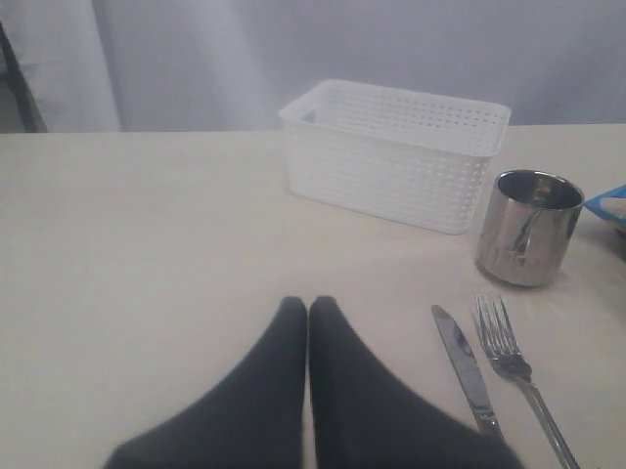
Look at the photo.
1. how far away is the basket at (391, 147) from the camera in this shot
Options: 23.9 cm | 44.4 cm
44.4 cm
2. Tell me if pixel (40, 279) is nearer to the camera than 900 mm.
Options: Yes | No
Yes
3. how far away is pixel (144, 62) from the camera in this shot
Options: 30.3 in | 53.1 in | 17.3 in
30.3 in
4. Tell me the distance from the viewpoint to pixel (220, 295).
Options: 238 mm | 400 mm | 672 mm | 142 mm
400 mm
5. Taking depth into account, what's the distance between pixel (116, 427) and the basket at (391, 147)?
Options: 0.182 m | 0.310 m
0.310 m
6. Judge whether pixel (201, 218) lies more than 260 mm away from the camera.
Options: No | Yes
Yes
